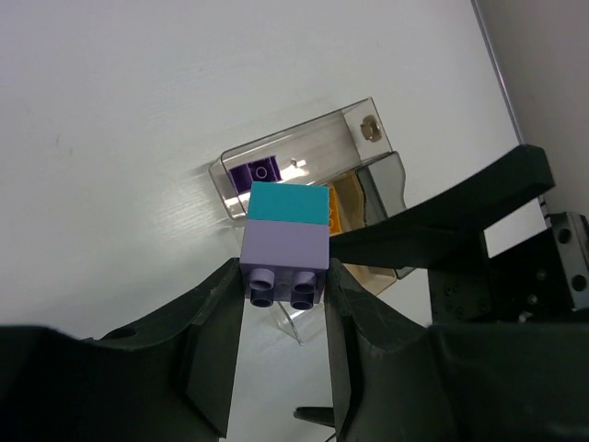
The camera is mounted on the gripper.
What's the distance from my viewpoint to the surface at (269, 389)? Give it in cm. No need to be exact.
About 46 centimeters.

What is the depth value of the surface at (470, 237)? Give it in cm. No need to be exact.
I'd estimate 18 centimeters.

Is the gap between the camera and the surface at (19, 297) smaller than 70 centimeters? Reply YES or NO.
YES

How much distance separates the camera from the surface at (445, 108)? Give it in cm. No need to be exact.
Its depth is about 63 centimeters.

